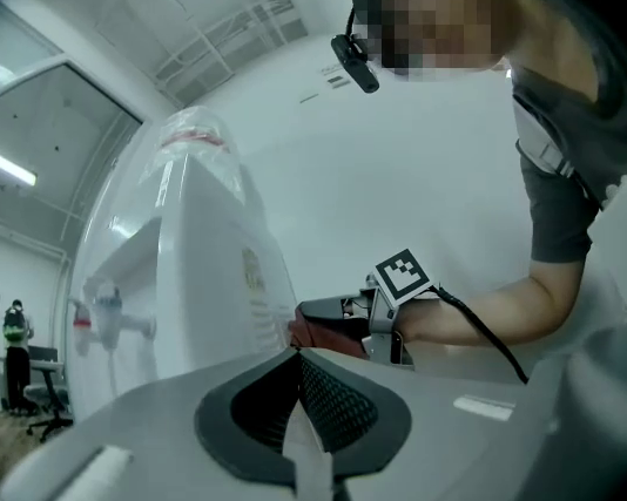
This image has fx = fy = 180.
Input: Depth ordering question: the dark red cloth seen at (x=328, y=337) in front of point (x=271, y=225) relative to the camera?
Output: Yes.
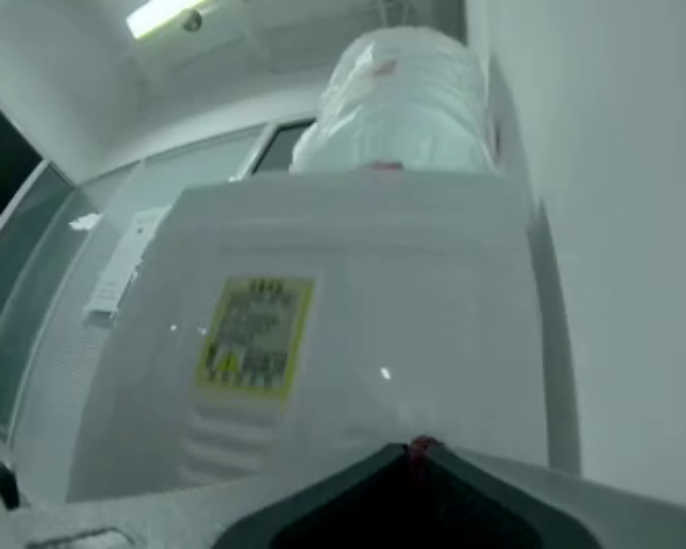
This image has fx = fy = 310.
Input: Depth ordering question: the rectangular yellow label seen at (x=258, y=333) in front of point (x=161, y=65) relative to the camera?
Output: Yes.
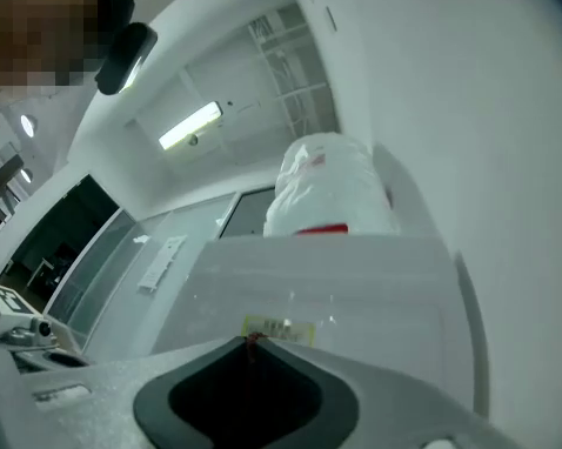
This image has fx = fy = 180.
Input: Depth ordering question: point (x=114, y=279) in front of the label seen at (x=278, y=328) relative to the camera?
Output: No.
